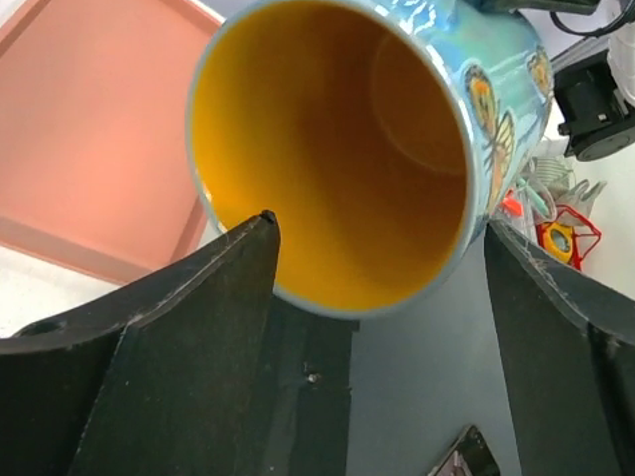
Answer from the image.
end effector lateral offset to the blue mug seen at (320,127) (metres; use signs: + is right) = -0.021
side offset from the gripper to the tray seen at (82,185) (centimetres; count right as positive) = -27.4
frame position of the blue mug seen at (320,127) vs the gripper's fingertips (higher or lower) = higher
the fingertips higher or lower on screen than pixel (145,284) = higher
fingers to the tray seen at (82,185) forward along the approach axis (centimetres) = 19.3
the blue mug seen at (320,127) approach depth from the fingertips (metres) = 0.040
